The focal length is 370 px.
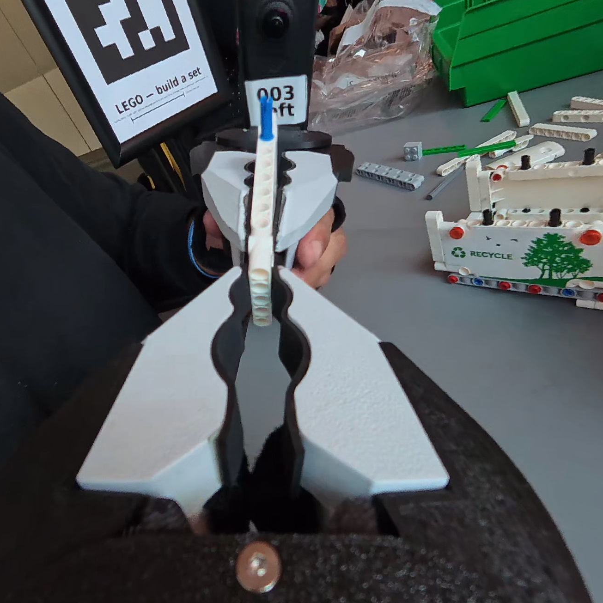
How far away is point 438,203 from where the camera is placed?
0.35 meters

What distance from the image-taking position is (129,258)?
42.0cm

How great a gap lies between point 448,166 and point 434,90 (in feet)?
0.81

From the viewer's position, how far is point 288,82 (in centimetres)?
23.6

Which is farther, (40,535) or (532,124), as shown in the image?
(532,124)

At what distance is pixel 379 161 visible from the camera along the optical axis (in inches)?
17.65

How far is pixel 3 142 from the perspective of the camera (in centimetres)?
32.9

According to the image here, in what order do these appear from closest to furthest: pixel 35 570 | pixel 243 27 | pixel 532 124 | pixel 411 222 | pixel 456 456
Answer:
pixel 35 570
pixel 456 456
pixel 243 27
pixel 411 222
pixel 532 124

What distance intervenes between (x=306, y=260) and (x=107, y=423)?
149mm

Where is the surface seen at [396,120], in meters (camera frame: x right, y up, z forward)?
(0.123, 0.242, 0.522)

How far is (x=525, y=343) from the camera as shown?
22.8cm

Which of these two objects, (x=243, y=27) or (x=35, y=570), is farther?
(x=243, y=27)

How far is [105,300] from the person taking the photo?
339 millimetres

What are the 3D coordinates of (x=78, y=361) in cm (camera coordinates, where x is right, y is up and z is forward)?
(-19.1, -5.1, 29.8)

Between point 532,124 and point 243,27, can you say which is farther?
point 532,124

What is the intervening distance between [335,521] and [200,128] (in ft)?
3.75

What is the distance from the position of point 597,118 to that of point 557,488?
1.174 ft

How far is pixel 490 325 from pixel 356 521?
21.5 cm

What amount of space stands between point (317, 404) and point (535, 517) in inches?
1.55

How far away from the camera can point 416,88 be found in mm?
508

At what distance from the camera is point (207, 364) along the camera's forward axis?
86mm

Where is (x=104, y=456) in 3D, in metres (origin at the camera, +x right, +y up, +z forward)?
(-0.036, -0.028, 0.064)

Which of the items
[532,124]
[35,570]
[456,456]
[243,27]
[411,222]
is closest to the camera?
[35,570]
